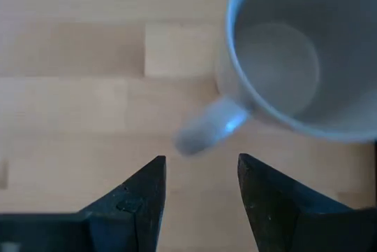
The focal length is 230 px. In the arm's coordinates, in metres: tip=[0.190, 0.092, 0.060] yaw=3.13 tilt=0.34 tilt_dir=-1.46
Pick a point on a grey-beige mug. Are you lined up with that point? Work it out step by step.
Grey-beige mug: at (307, 66)
Going straight down, the gripper lands at: (198, 147)
Gap right in the image: about 0.087 m
Gap up in the image: about 0.066 m
Image right, in the arm's axes = (cos(yaw), sin(yaw)) = (cos(3.13), sin(3.13)) = (-1.000, 0.012)
Image up, in the arm's axes = (-sin(yaw), cos(yaw)) = (-0.012, -1.000)
Move = gap right * image right + gap up * image up = 0.087 * (-1.000, 0.012) + 0.066 * (-0.012, -1.000) = (-0.088, -0.065) m
Target = tip + move = (0.190, 0.092) + (-0.088, -0.065) = (0.102, 0.027) m
Distance to move = sqrt((-0.088)^2 + (-0.065)^2) = 0.109 m
Lined up (within 0.02 m)? 0.109 >= 0.02, so no
